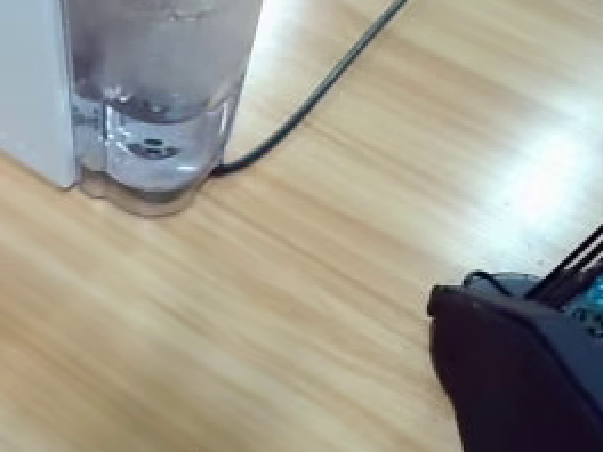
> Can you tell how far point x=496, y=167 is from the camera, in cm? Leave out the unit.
49.6
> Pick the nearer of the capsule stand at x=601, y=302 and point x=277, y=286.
capsule stand at x=601, y=302
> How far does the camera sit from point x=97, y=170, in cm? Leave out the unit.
39.2
